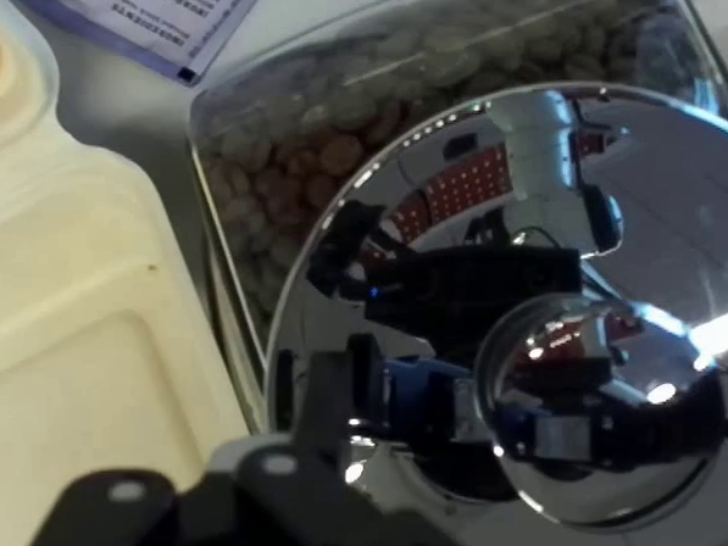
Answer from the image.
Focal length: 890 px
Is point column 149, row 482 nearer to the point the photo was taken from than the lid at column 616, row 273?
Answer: Yes.
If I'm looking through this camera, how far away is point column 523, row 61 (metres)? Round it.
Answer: Approx. 0.21 m.
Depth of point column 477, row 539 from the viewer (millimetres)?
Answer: Approx. 173 mm.
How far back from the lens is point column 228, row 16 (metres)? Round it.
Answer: Approx. 0.27 m.
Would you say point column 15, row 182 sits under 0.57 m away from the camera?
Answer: Yes.
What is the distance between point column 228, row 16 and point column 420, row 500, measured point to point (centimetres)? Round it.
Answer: Approx. 16 cm.
